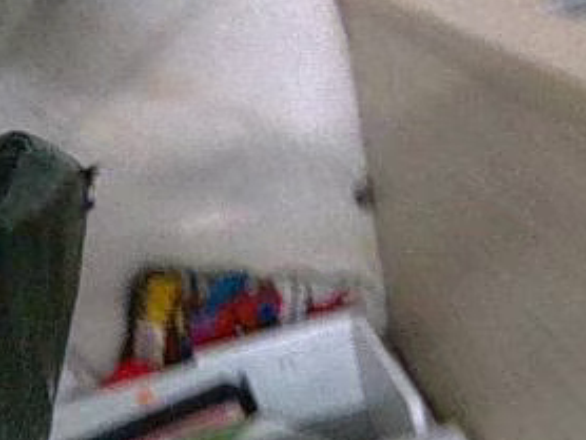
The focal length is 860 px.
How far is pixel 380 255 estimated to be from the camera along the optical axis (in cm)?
70.2

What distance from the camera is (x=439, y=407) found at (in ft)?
2.02

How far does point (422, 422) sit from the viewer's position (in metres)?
0.58

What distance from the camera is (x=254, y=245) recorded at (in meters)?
0.71

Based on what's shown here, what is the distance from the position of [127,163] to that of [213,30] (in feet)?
0.40

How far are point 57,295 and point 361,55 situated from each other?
55.5 cm

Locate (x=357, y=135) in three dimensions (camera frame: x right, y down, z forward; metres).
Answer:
(0.051, -0.068, 0.686)

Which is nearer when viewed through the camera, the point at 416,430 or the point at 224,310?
the point at 416,430

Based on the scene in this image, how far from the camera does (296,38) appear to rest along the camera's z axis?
0.65 m

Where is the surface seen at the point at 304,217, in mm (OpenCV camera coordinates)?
(9, -3, 710)

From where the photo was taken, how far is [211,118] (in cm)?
66.2

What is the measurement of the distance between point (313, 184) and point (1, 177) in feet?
2.04

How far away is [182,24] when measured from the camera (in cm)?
62.8

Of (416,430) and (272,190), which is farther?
(272,190)

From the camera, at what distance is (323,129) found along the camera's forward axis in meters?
0.68

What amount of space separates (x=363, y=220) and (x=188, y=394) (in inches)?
7.85
